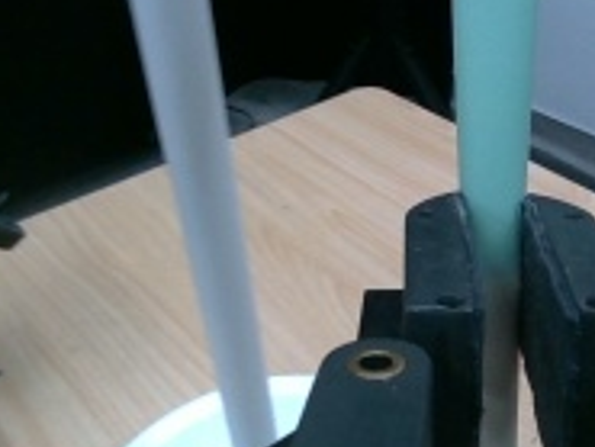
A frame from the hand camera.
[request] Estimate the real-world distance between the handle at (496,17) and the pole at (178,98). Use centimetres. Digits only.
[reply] 12.6
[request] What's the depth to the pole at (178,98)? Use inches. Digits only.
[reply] 7.7
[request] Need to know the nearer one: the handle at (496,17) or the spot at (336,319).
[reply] handle at (496,17)
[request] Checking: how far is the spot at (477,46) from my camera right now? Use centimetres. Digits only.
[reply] 8.4
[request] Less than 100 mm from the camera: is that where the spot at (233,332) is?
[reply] no
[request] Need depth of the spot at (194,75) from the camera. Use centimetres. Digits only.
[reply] 19.1
